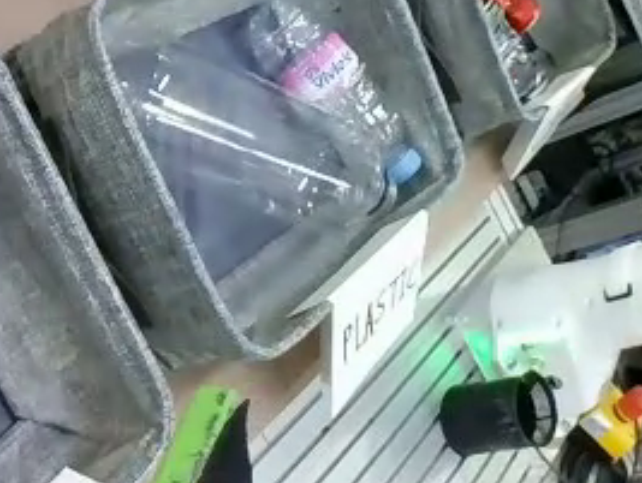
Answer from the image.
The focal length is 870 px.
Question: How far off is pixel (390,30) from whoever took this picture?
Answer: approx. 65 centimeters

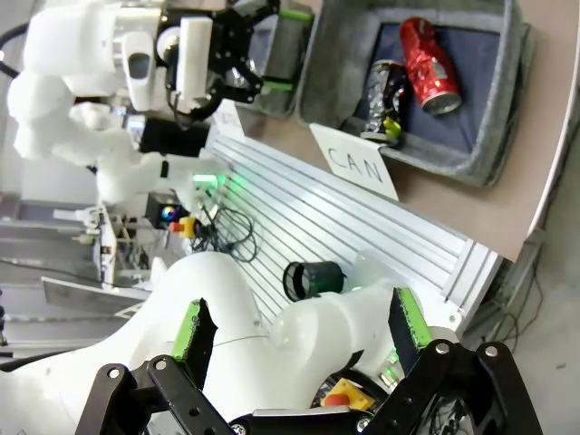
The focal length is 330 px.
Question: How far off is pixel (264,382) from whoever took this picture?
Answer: approx. 32 centimeters

